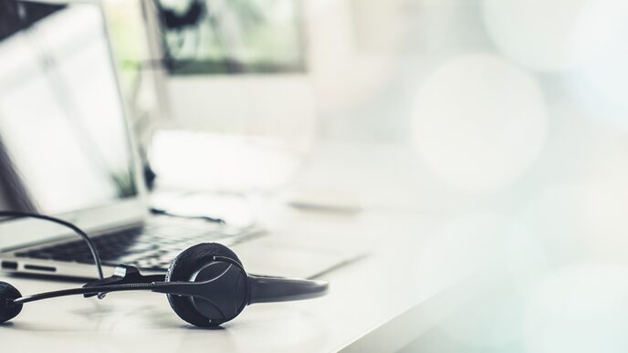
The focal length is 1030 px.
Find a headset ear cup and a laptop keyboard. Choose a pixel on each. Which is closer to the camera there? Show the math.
Headset ear cup: pixel (186, 273), depth ≈ 74.8 cm
Laptop keyboard: pixel (146, 243), depth ≈ 95.3 cm
Depths: 74.8 < 95.3
Answer: headset ear cup
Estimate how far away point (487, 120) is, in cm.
124.5
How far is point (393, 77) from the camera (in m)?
1.295
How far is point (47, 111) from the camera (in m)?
1.001
